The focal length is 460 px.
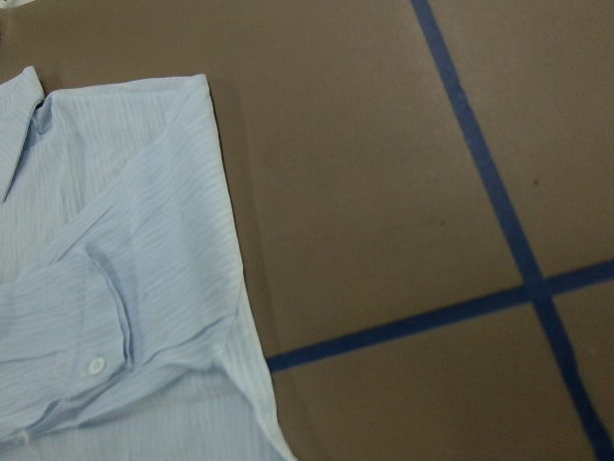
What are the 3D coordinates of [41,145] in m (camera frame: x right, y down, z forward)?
(-0.234, -0.075, 0.405)

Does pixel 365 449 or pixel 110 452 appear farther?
pixel 110 452

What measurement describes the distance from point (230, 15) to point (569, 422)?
355 mm

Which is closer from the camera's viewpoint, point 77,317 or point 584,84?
point 584,84

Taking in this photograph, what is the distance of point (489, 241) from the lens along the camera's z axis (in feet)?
0.853

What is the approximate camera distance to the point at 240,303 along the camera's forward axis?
294mm

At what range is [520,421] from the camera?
23.5 cm

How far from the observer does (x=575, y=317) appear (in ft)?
0.777

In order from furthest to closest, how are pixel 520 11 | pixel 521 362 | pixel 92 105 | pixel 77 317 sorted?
pixel 92 105 → pixel 77 317 → pixel 520 11 → pixel 521 362

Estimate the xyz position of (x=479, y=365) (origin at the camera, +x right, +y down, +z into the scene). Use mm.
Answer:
(93, 73, 248)

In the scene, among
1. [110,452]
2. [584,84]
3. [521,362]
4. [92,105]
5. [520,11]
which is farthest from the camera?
[92,105]

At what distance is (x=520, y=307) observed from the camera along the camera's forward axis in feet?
0.810

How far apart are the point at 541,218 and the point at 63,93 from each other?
394 millimetres

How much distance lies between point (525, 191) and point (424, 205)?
56 mm

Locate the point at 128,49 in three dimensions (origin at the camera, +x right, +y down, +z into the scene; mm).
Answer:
(-155, -156, 398)

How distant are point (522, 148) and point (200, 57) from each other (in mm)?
249

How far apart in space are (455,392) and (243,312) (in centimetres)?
13.2

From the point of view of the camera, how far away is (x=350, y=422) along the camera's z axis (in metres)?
0.264

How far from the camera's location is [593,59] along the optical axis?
263 mm

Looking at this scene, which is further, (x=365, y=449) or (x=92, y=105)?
(x=92, y=105)

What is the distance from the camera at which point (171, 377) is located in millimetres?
300

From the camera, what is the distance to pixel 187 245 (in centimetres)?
32.1

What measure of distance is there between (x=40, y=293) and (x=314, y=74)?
27.3 centimetres
